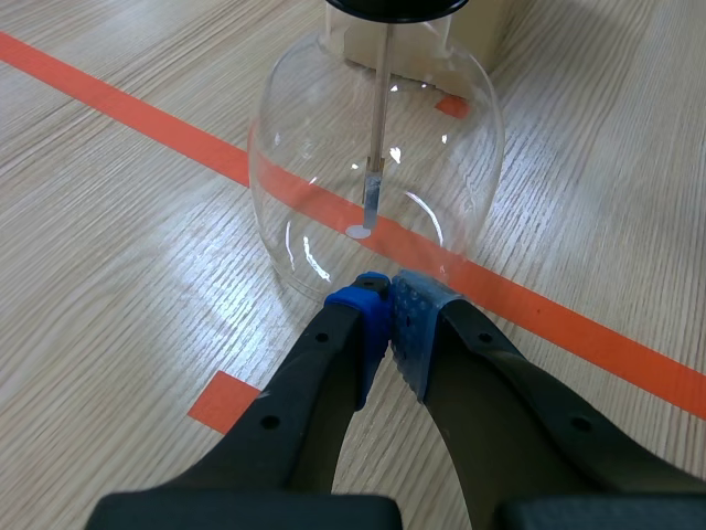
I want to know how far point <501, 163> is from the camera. 24.0 centimeters.
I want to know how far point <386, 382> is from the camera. 17.1 centimeters.
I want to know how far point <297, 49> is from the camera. 28.3 centimeters.
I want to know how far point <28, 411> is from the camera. 15.8 centimeters.
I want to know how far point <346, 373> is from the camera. 9.5 centimeters.
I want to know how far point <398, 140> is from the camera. 24.5 centimeters.
